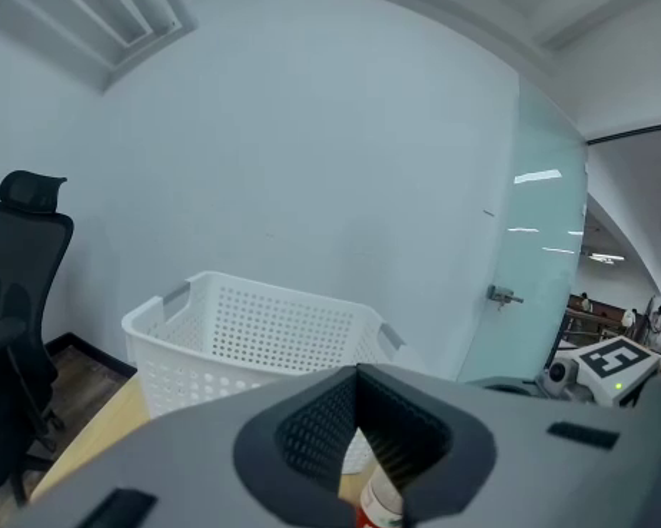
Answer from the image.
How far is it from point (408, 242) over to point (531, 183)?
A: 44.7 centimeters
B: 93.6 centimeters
B
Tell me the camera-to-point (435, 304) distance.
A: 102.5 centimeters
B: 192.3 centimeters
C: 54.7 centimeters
A
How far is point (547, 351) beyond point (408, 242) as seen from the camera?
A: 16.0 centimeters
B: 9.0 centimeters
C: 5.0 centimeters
A
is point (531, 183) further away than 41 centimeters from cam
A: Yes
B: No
A
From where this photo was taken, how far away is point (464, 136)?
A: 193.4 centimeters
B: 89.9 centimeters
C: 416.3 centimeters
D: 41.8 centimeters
B
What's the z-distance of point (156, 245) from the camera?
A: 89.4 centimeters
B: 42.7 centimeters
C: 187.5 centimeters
A
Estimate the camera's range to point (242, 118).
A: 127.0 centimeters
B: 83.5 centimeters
B
